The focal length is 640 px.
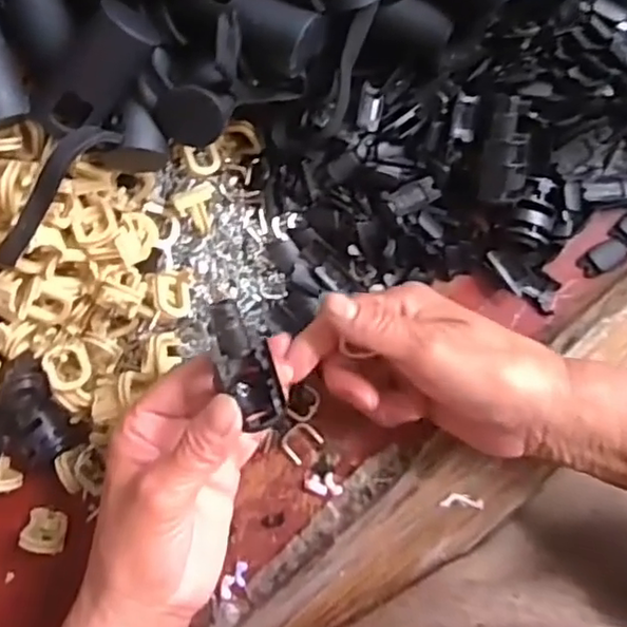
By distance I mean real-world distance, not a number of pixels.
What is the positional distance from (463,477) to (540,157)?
163 millimetres

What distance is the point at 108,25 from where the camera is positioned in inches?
9.22

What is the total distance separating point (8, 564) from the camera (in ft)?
1.186

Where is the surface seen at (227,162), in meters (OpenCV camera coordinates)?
(-0.049, -0.085, 0.341)

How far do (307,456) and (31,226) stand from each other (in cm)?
19.1

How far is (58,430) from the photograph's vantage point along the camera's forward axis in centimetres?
34.4

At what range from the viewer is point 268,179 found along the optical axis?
34.1cm

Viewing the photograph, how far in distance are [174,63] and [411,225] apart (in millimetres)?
145

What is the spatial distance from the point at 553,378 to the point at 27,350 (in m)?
0.246

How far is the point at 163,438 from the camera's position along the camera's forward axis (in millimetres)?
293

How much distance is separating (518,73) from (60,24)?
8.82 inches

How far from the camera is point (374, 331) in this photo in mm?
297

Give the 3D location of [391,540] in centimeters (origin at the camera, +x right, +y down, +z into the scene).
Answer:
(3.2, 10.5, 35.8)

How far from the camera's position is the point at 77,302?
0.311 metres

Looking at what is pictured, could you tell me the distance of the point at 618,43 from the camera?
0.325 meters

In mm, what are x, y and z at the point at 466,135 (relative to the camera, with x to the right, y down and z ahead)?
(72, -92, 328)

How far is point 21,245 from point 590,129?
0.928ft

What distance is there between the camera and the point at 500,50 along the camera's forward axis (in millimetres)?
319
